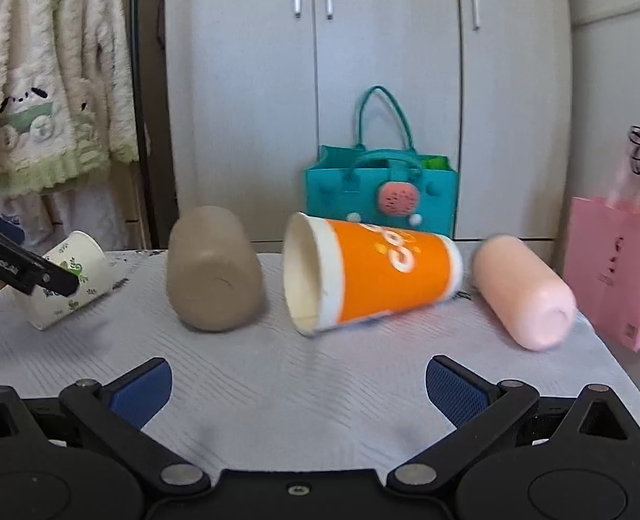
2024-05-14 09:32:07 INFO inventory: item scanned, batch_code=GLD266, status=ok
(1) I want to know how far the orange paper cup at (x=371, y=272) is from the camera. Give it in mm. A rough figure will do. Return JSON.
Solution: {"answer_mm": 282}
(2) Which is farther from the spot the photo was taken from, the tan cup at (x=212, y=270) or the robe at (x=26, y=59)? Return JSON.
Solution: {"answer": "robe"}
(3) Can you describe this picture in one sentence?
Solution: Several cups lie on a pale cloth in front of a black gripper, with a teal bag, white cabinet doors, hanging clothes and a pink bag behind them.
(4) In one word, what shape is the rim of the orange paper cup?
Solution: Round
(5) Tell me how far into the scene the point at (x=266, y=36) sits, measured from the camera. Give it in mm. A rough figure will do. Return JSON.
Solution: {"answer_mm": 806}
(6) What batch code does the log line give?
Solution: The batch code in the log line is GLD266.
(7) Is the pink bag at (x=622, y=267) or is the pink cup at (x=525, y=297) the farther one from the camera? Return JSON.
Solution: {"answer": "pink bag"}
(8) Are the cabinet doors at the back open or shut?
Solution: Shut
